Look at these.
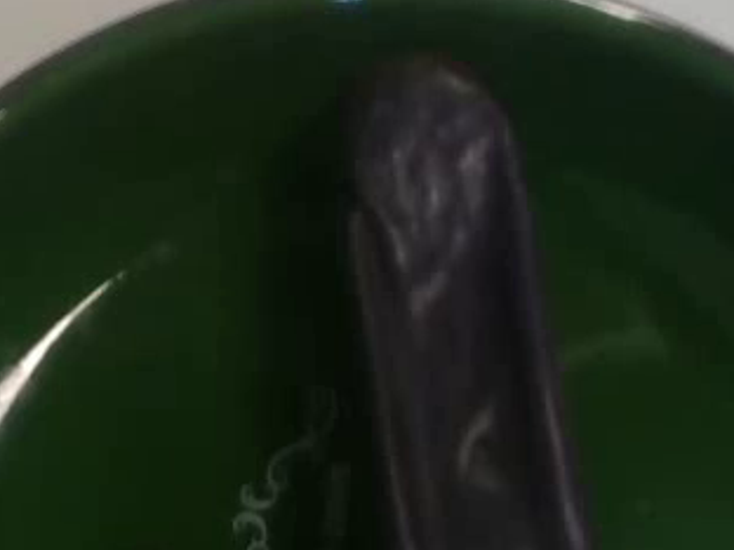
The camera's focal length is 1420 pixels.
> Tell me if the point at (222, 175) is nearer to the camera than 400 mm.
yep
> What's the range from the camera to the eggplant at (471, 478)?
It's roughly 224 mm from the lens.
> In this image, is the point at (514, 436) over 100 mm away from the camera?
yep
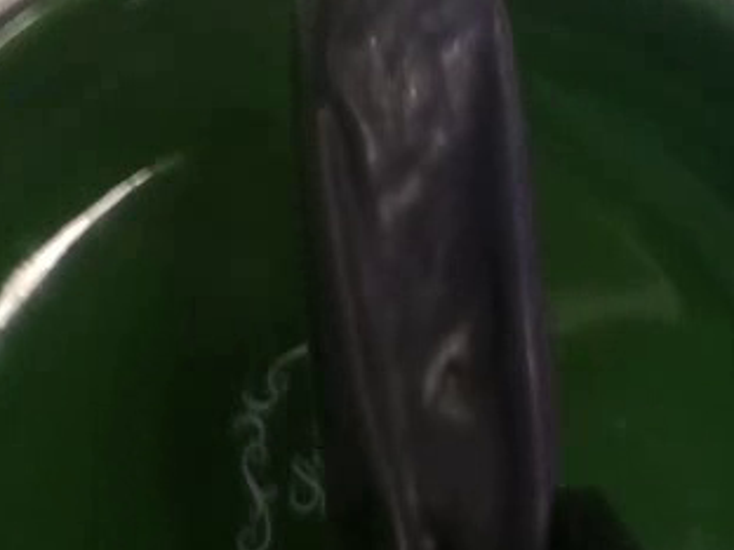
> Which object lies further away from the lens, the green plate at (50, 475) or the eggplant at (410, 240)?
It's the green plate.
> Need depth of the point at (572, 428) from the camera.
Looks like 279 mm.
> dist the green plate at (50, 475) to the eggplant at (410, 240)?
Roughly 114 mm.
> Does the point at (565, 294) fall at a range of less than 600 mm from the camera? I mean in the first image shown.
yep
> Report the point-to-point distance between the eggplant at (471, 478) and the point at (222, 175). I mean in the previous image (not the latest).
I'd say 82 mm.
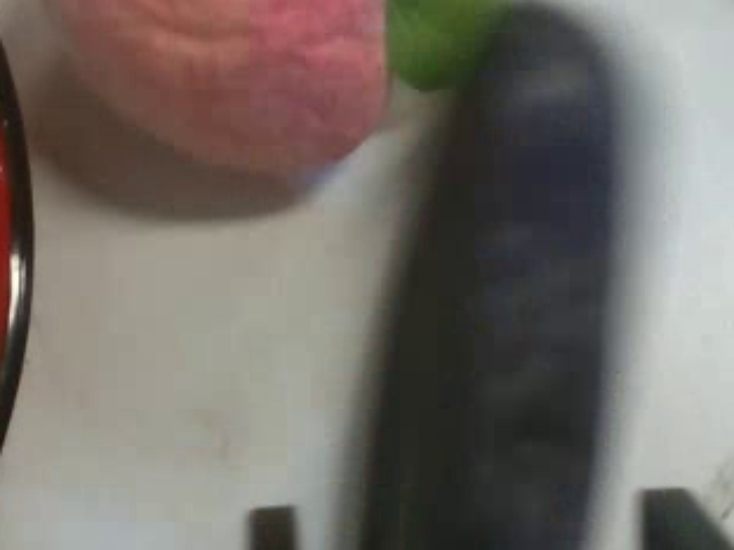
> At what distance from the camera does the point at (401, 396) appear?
Depth: 271 mm.
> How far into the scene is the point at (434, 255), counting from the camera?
Roughly 274 mm from the viewpoint.
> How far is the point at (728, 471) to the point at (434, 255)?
Somewhere around 70 mm.
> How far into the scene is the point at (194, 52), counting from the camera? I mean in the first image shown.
Around 258 mm.
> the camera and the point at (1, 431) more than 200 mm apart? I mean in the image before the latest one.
yep
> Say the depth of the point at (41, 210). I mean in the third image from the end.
256 mm.
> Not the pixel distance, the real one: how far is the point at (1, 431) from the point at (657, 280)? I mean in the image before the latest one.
Around 133 mm.
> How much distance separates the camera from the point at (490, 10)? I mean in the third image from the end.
About 265 mm from the camera.
